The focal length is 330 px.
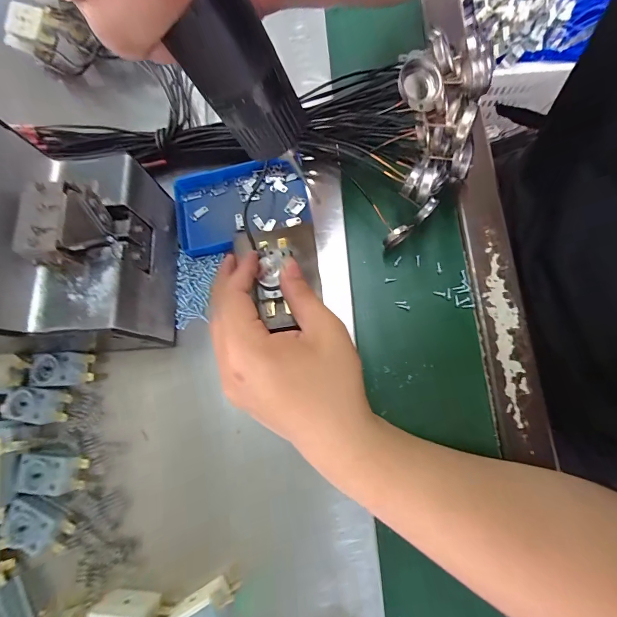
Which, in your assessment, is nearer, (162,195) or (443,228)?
(162,195)

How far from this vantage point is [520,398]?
0.26 m

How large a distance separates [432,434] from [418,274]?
0.13 m

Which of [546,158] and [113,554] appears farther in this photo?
[546,158]

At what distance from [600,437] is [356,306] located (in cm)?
24.6

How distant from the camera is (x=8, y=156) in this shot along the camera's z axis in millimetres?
196

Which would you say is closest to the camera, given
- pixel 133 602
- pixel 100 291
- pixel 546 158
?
pixel 100 291

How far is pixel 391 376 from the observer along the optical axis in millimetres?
267

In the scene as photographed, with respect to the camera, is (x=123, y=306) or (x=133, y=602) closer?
(x=123, y=306)

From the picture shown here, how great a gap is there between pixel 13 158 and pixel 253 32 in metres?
0.18

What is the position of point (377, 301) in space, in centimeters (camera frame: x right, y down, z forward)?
(5.9, -0.6, 28.3)

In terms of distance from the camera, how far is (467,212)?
29.1cm

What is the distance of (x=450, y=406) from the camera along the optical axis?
26.0 centimetres

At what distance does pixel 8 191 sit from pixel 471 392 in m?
0.35

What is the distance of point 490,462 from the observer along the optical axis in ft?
0.73

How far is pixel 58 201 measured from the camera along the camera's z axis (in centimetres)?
19.0

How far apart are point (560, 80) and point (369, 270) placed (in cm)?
98.3

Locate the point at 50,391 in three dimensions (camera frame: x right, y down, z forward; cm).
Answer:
(-20.4, 6.6, 25.9)

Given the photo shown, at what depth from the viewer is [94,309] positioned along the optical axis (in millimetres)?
199

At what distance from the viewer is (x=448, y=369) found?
0.27 meters

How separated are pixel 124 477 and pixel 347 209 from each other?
0.29 metres

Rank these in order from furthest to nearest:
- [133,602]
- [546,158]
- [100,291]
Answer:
[546,158] > [133,602] > [100,291]

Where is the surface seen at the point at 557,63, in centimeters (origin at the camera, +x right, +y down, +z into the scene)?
(63.7, -62.7, 83.7)
